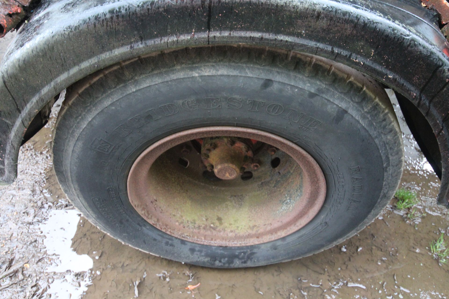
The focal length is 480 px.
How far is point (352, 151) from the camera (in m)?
0.985
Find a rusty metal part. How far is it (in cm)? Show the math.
Pixel: (225, 197)
Edge pixels: (128, 188), (325, 195)
Apparent span = sqrt((325 - 128)^2 + (195 - 188)^2) = 197 px
Real span: about 50.4 cm
Depth = focal length * real span / apparent span = 480 * 50.4 / 197 = 122.8 cm
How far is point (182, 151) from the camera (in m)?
1.316
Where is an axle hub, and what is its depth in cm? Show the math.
Pixel: (227, 156)
Edge pixels: (201, 153), (252, 158)
Apparent span = sqrt((252 - 201)^2 + (158 - 153)^2) = 51 px
Real span: about 13.2 cm
Depth = focal length * real span / apparent span = 480 * 13.2 / 51 = 124.2 cm
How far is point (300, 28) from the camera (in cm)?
81.7
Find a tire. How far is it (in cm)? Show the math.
Pixel: (260, 84)
Edge pixels: (56, 138), (400, 143)
Apparent span = sqrt((400 - 56)^2 + (143 - 138)^2) = 344 px
Real span: about 69.3 cm
Depth = focal length * real span / apparent span = 480 * 69.3 / 344 = 96.7 cm
